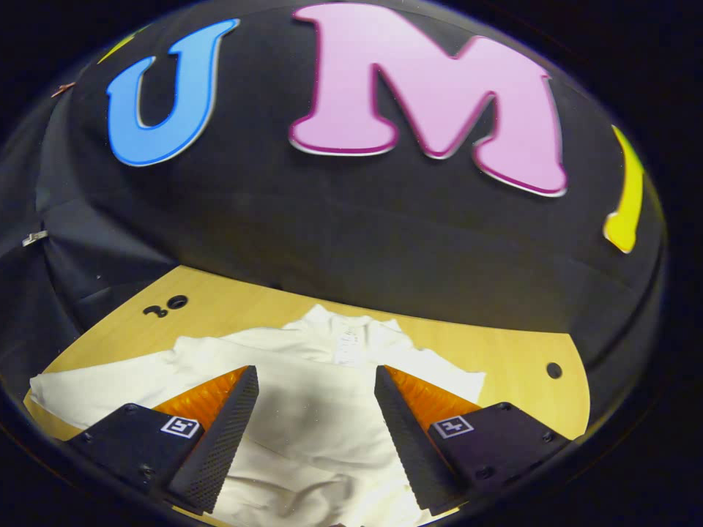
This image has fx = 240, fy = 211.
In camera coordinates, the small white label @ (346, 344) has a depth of 38.9 cm.
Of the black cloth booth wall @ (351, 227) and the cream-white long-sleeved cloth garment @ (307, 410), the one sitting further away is the black cloth booth wall.
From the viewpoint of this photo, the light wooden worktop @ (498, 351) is 40.5 cm away.
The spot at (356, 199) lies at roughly 31.1 cm from the camera.
